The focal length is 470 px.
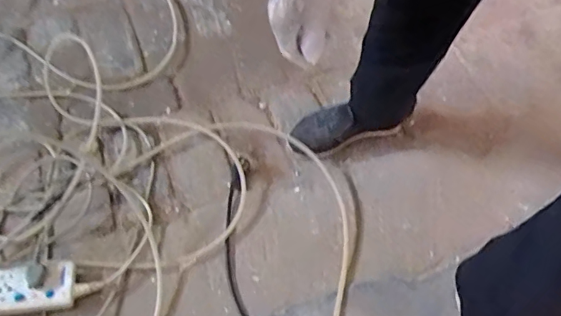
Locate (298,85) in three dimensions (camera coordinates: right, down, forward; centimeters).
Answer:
(4.3, -18.1, 116.5)

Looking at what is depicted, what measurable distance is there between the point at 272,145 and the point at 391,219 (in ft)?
0.971

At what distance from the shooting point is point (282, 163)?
1.027 m

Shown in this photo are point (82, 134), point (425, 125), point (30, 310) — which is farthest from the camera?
point (425, 125)

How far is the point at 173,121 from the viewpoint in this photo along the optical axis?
3.475ft

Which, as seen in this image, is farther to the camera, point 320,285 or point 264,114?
point 264,114

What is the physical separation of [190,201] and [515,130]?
775mm

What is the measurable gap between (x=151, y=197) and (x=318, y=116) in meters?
0.418

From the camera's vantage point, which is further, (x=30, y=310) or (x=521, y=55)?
(x=521, y=55)

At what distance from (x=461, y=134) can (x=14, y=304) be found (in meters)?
0.981

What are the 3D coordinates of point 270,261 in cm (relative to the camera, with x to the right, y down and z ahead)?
(-2.1, 19.4, 88.9)

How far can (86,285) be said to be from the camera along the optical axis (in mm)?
792

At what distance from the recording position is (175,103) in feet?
3.551

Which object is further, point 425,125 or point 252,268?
point 425,125

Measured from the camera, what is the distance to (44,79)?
1042 millimetres

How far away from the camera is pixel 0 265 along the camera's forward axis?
0.820m

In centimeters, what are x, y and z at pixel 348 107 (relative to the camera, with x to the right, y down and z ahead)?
(14.8, -11.2, 104.9)

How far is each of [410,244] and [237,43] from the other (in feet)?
2.182

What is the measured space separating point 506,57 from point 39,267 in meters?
1.207

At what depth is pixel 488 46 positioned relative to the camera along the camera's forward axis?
1.277 metres

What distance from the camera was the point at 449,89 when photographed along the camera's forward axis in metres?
1.174

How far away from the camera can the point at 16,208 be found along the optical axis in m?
0.889

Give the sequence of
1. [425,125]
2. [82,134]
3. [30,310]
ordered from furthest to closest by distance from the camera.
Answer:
[425,125] → [82,134] → [30,310]
